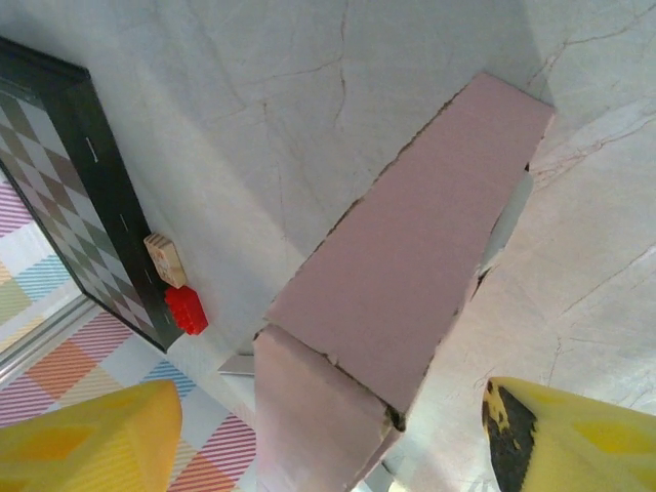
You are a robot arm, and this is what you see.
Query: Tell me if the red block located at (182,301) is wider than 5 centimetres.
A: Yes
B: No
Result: B: No
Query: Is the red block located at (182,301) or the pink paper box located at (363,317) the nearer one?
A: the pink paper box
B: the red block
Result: A: the pink paper box
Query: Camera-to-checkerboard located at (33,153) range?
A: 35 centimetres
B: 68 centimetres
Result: A: 35 centimetres
